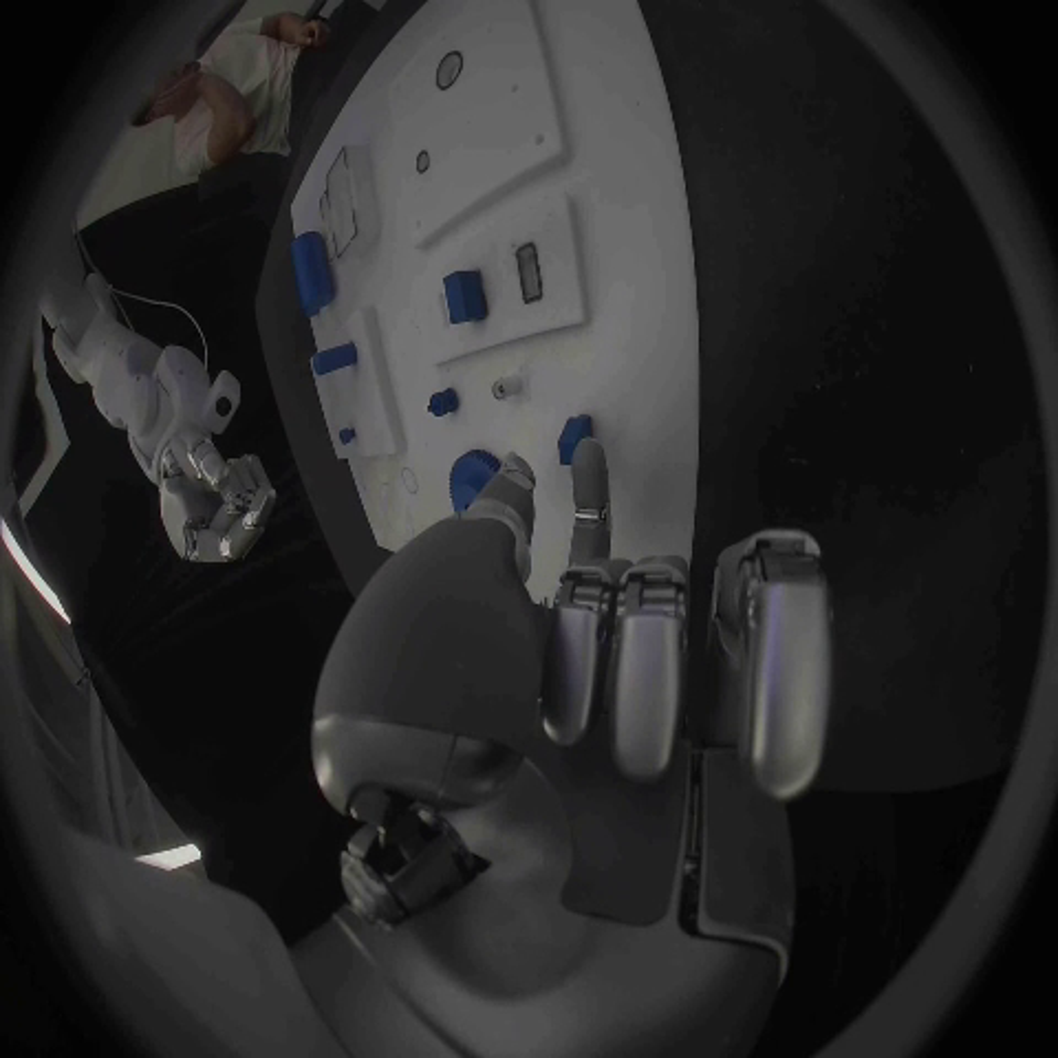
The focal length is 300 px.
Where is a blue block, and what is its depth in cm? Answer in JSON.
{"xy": [463, 292], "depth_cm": 13.1}
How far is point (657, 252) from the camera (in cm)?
10.0
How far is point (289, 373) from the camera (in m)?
0.35
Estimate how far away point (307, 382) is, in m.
0.33
